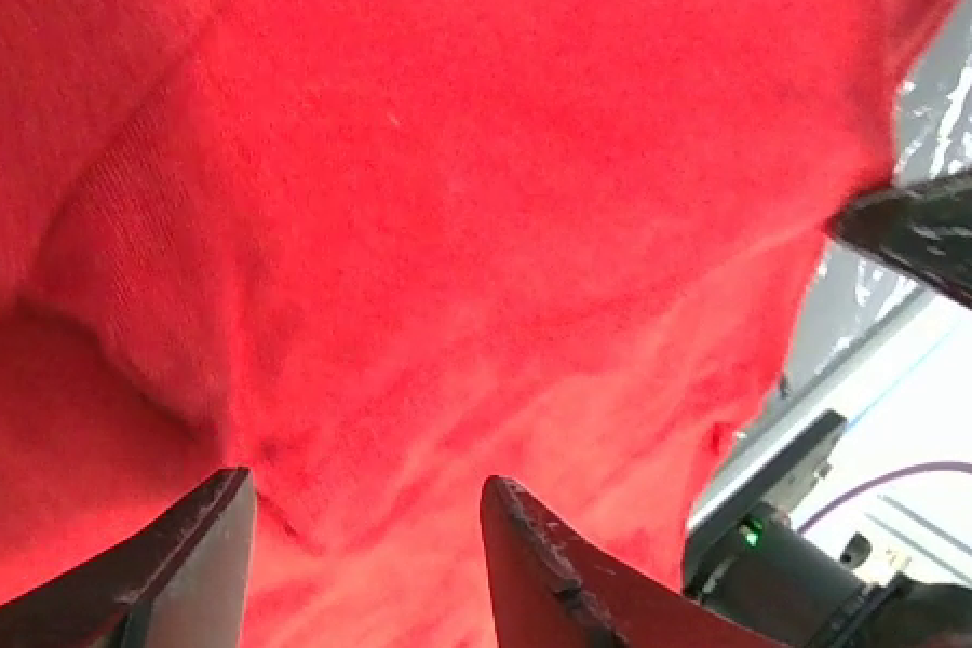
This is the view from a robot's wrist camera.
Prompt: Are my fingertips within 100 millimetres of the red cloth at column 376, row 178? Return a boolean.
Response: true

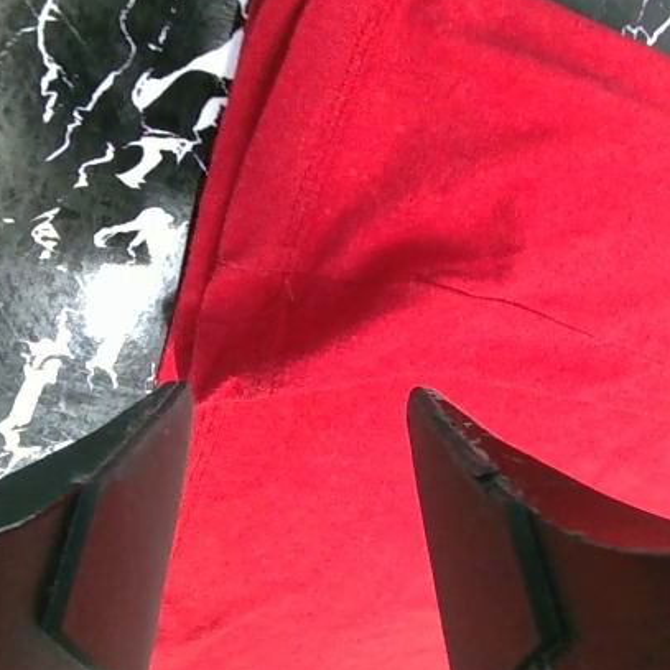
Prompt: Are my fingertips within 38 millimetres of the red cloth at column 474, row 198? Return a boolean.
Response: false

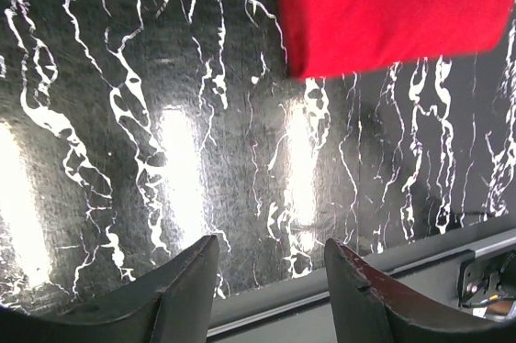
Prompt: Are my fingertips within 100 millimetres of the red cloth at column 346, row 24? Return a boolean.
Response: false

